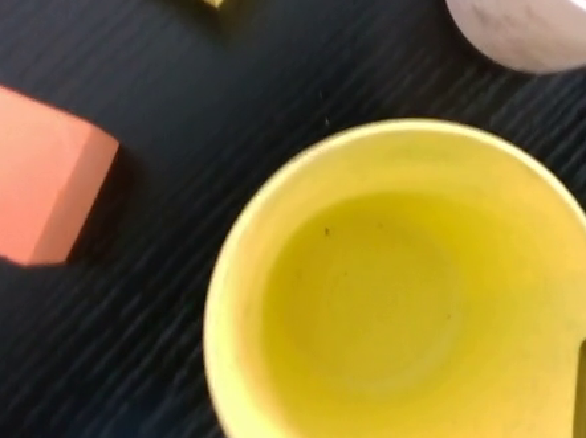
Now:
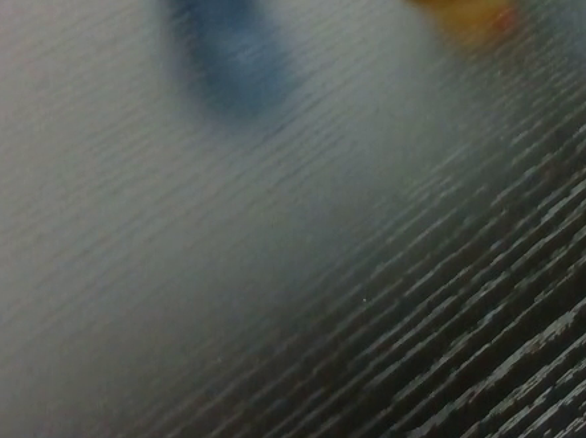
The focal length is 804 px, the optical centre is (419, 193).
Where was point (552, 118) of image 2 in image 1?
out of view
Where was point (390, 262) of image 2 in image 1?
out of view
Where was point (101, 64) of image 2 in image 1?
out of view
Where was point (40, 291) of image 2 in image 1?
out of view
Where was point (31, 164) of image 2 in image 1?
out of view
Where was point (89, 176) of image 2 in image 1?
out of view
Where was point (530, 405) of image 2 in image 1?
out of view
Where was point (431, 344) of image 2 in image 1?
out of view
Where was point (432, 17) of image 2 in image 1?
out of view
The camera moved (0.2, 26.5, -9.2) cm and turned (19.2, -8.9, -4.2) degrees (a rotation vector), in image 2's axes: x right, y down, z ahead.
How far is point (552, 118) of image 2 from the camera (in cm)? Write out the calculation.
In image 1: out of view, so can't triangulate
Estimated depth: about 23.3 cm
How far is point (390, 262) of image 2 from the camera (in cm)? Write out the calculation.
In image 1: out of view, so can't triangulate
Estimated depth: about 21.0 cm
